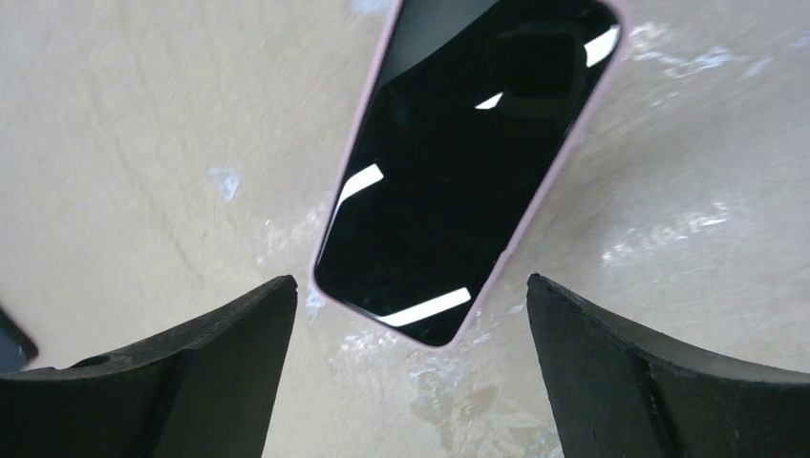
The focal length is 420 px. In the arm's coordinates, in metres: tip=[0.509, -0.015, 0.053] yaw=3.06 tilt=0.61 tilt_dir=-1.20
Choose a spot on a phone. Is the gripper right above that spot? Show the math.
Phone: pixel (490, 71)
Going straight down, the gripper lands at: (430, 275)
Error right in the image ≈ 0.022 m
Error up in the image ≈ 0.081 m
Image right, in the arm's axes = (cos(yaw), sin(yaw)) = (cos(3.06), sin(3.06)) = (-0.997, 0.082)
Image up, in the arm's axes = (-sin(yaw), cos(yaw)) = (-0.082, -0.997)
Move = error right · image right + error up · image up = 0.022 · (-0.997, 0.082) + 0.081 · (-0.082, -0.997) = (-0.029, -0.079) m
Target = tip + move = (0.509, -0.015) + (-0.029, -0.079) = (0.480, -0.094) m
Length of the move = √((-0.029)² + (-0.079)²) = 0.084 m
Lined up (within 0.02 m)? 0.084 ≥ 0.02, so no
